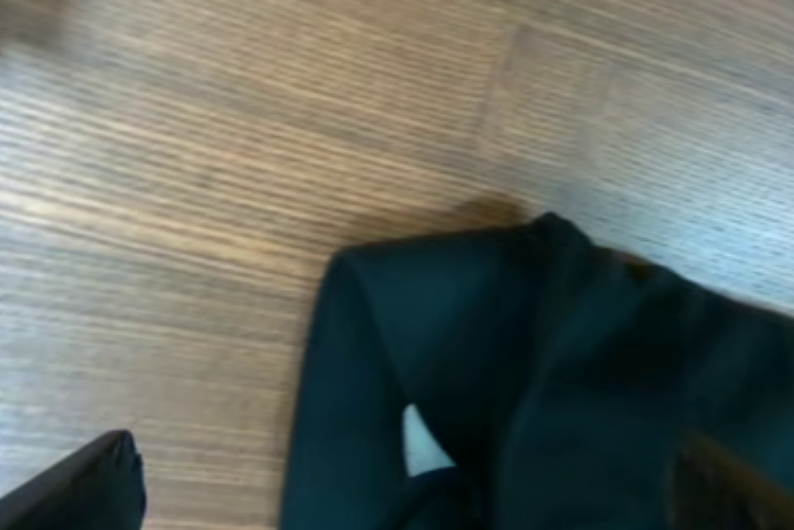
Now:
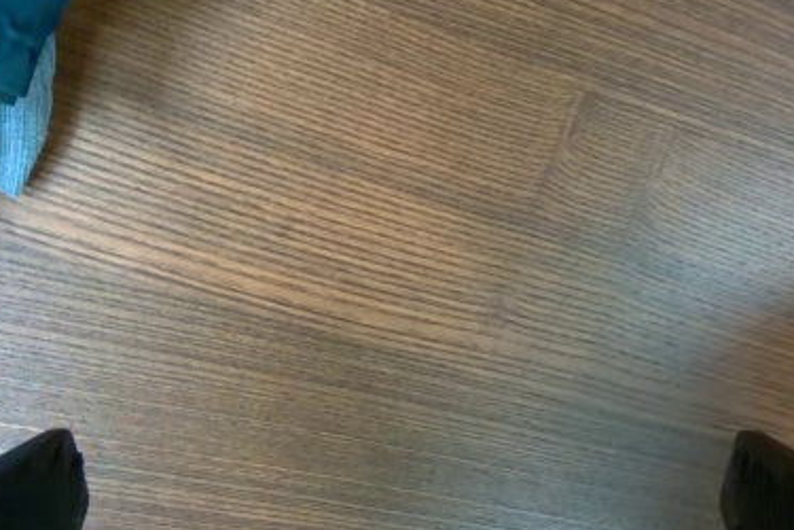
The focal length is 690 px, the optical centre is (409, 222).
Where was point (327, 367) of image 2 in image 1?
[260, 322]
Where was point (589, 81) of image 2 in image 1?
[521, 14]
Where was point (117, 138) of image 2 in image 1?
[17, 88]
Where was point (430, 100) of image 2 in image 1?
[354, 38]
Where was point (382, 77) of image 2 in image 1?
[300, 14]
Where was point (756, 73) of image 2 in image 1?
[695, 1]
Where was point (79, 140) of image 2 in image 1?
out of view
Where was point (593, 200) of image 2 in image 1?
[531, 139]
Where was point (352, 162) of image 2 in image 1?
[274, 106]
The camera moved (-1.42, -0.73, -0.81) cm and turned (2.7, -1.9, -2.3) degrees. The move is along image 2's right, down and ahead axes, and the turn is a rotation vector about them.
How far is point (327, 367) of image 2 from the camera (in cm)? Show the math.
Same point in image 1: (260, 322)
Lens distortion: small
Without the rotation = (260, 322) rotated by (-2.7, 1.9, 2.3) degrees = (278, 349)
Disparity in x = 278 - 327 = -49 px
Pixels from centre = 278 - 409 = -131 px
Depth = (focal length * move right - pixels from centre * move ahead) / disparity = (690 * (-1.42) - (-131) * (-0.81)) / (-49) = (-979.8 - 106.11) / (-49) = -1085.91 / (-49) = 22.2 cm
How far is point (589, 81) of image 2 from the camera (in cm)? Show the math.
Same point in image 1: (521, 14)
Lens distortion: small
Without the rotation = (521, 14) rotated by (-2.7, 1.9, 2.3) degrees = (551, 53)
Disparity in x = 551 - 589 = -38 px
Pixels from centre = 551 - 409 = 142 px
Depth = (focal length * move right - pixels from centre * move ahead) / disparity = (690 * (-1.42) - 142 * (-0.81)) / (-38) = (-979.8 - (-115.02)) / (-38) = -864.78 / (-38) = 22.8 cm
